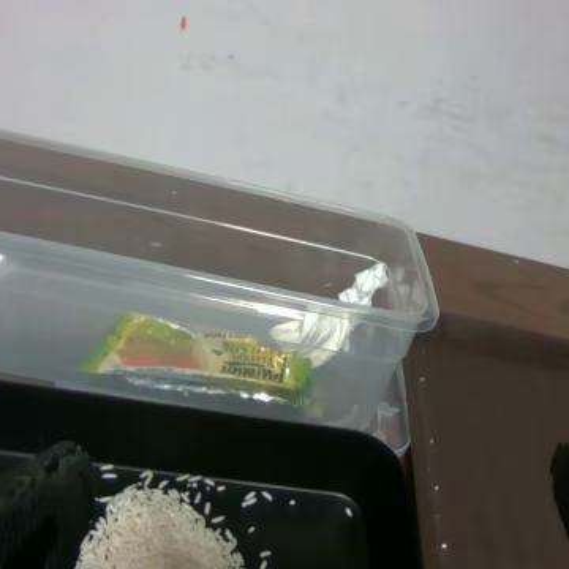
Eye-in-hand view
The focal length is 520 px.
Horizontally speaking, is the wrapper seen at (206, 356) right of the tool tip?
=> no
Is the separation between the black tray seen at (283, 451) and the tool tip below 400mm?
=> yes
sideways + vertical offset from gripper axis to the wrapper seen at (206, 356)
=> left by 65mm, then down by 93mm
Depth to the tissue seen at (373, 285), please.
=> 371mm
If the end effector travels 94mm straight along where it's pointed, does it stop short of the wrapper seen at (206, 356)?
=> yes
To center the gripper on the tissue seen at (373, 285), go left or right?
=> right
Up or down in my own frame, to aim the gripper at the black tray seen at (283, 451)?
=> down
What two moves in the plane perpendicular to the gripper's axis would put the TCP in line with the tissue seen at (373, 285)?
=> right by 39mm, then down by 91mm
